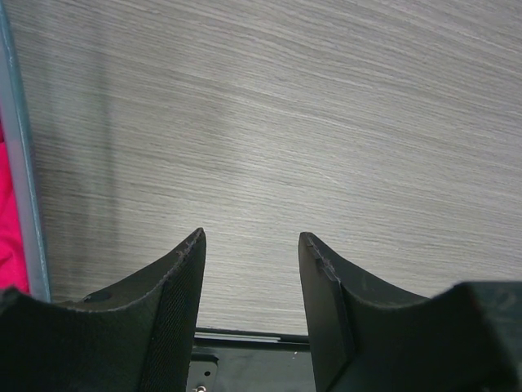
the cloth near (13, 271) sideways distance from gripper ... left: 16 cm
